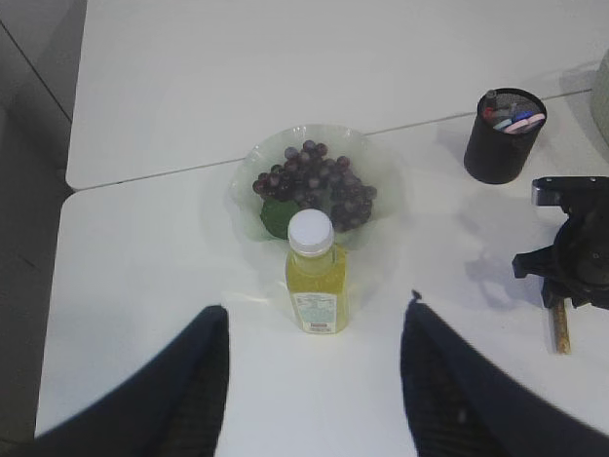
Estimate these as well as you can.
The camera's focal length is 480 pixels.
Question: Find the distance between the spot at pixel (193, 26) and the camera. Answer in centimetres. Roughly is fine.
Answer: Approximately 91 centimetres

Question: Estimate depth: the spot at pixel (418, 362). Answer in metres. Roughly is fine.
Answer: Approximately 0.10 metres

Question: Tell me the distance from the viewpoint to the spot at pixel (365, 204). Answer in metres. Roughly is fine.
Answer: Approximately 0.62 metres

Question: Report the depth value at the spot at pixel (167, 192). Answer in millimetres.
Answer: Approximately 712 millimetres

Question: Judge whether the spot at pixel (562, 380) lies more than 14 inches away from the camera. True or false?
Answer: True

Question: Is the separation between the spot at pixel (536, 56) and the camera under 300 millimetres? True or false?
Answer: False

